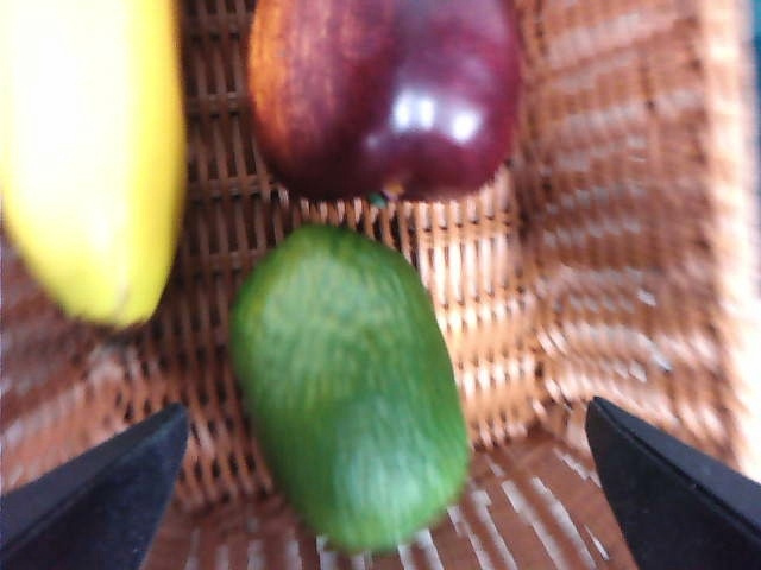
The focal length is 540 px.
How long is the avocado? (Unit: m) 0.077 m
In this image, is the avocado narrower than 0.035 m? No
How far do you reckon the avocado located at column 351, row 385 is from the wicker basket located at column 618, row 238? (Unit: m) 0.085 m
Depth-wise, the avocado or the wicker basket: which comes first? The avocado
